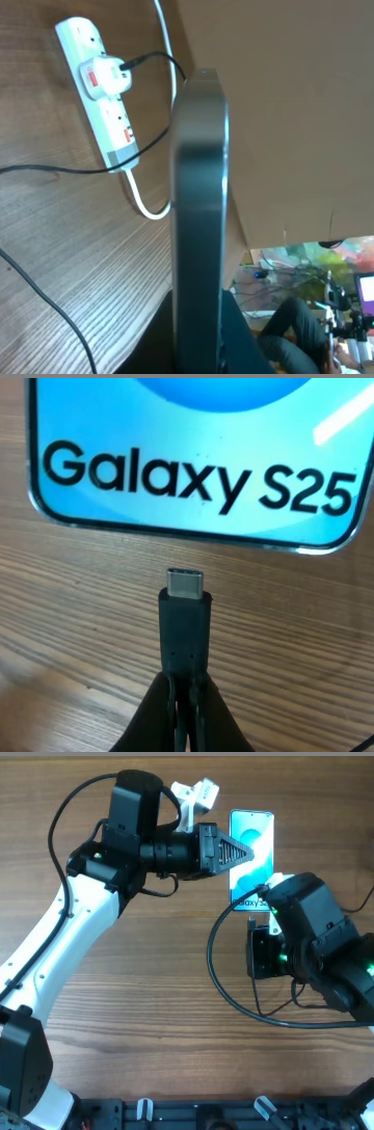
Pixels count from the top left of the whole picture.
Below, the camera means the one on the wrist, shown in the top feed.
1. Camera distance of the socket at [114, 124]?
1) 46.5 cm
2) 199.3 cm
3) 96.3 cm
1)
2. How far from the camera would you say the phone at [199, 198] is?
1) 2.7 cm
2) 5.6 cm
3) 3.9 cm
2)
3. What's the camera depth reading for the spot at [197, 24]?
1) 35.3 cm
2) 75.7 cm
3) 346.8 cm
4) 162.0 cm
2)
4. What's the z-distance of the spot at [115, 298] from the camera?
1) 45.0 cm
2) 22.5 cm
1)
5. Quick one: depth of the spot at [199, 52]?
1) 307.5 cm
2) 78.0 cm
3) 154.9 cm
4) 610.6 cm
2)
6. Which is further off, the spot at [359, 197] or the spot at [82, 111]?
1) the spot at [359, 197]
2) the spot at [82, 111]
1)
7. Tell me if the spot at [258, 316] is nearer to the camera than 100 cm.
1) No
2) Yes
1)
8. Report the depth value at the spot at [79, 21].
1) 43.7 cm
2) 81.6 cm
1)
